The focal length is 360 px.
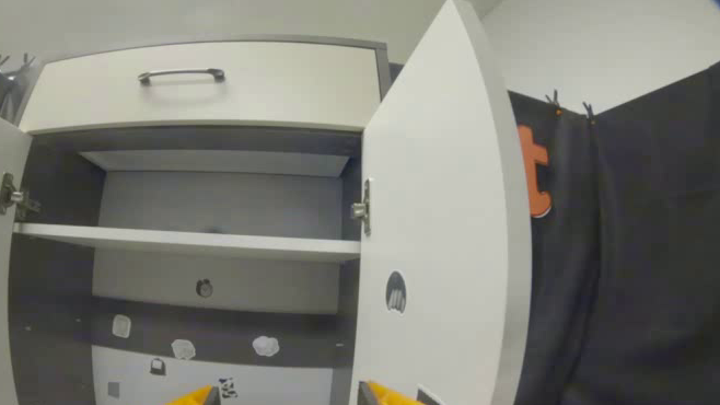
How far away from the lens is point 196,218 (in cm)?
62.7

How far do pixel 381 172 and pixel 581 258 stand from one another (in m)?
0.765

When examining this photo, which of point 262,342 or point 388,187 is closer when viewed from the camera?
point 388,187

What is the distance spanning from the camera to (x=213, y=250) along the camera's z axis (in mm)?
441

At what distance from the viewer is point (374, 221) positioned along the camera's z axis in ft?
1.189

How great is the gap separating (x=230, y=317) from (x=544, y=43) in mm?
2171

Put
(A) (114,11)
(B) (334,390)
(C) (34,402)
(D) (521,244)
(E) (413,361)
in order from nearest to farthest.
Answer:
1. (D) (521,244)
2. (E) (413,361)
3. (C) (34,402)
4. (B) (334,390)
5. (A) (114,11)

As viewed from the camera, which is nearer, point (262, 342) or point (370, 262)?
point (370, 262)

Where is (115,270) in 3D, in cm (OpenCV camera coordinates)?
(-48.3, 14.6, 56.6)

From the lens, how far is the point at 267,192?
67.2cm

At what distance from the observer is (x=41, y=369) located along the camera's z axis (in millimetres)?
329

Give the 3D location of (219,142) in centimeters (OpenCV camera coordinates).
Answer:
(-18.7, -9.6, 44.7)

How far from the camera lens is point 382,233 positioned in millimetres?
329

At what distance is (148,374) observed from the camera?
52.6 centimetres

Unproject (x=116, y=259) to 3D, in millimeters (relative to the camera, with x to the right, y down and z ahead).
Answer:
(-483, 121, 573)

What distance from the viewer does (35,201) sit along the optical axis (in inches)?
14.65

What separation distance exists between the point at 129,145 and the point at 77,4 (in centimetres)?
187.0

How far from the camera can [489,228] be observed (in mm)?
158

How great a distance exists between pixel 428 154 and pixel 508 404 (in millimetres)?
178

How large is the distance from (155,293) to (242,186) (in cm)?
29.9

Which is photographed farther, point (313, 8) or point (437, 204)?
point (313, 8)

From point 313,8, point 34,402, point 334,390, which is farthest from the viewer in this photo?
point 313,8

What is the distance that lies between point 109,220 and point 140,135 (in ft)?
1.028
